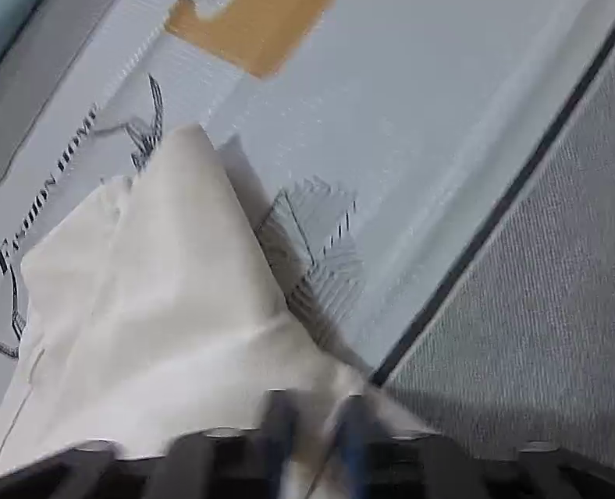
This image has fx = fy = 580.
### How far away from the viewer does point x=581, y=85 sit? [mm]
178 mm.

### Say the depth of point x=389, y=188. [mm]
208 mm.

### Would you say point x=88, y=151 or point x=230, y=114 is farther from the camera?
Point x=88, y=151.

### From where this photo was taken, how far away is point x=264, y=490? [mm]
89 mm.

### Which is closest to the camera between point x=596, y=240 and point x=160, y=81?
Point x=596, y=240.

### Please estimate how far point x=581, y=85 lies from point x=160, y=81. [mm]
221 mm.

